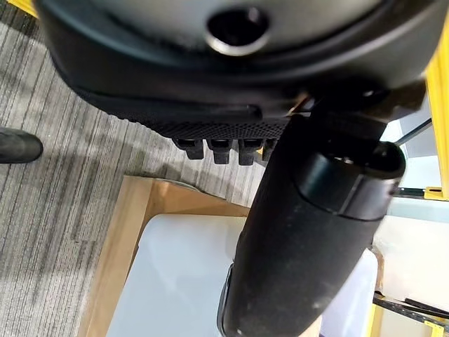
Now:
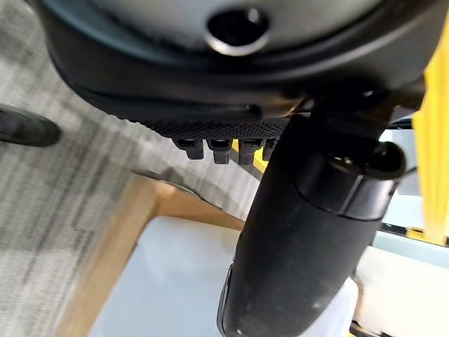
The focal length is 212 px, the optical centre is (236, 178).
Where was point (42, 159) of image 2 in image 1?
[28, 175]
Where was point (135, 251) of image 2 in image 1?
[137, 254]
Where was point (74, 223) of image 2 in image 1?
[73, 235]
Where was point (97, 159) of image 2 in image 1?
[85, 167]
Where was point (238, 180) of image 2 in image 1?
[240, 168]
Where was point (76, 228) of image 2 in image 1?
[77, 240]
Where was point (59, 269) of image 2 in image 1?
[67, 284]
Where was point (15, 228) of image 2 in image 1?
[14, 249]
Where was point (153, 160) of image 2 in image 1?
[146, 159]
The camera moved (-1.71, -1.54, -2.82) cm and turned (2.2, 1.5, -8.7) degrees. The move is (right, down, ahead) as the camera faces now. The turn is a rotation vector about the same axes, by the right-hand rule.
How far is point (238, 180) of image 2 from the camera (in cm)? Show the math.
Match in image 1: (240, 168)
Lens distortion: small
Corrected for the turn = (240, 168) rotated by (-2.2, -1.5, 8.7) degrees = (235, 176)
Disparity in y = 176 - 180 = -4 px, too small to triangulate
Estimated depth ≈ 83.8 cm
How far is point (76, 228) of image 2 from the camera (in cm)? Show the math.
Match in image 1: (77, 240)
Lens distortion: small
Corrected for the turn = (77, 240) rotated by (-2.2, -1.5, 8.7) degrees = (58, 224)
Disparity in x = 58 - 76 = -18 px
Pixels from centre = 58 - 236 = -178 px
Depth = (focal length * move right - pixels from centre * move ahead) / disparity = (212 * (-1.71) - (-178) * (-2.82)) / (-18) = (-362.52 - 501.96) / (-18) = -864.48 / (-18) = 48.0 cm
